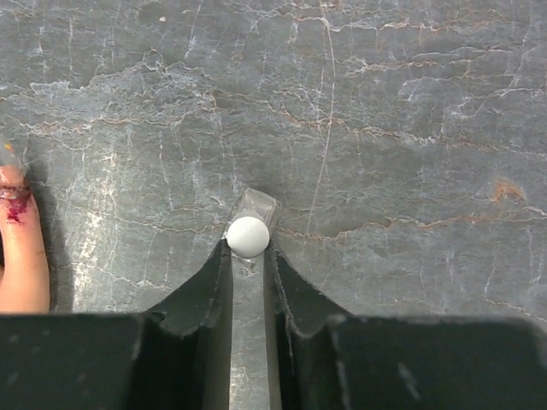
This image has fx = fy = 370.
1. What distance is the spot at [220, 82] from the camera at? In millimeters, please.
~195 mm
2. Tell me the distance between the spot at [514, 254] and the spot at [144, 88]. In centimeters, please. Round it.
~22 cm
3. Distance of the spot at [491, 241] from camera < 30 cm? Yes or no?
Yes
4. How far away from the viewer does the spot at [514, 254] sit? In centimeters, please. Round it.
~22 cm
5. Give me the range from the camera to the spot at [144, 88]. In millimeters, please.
~191 mm
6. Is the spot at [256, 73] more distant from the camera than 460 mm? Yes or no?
No
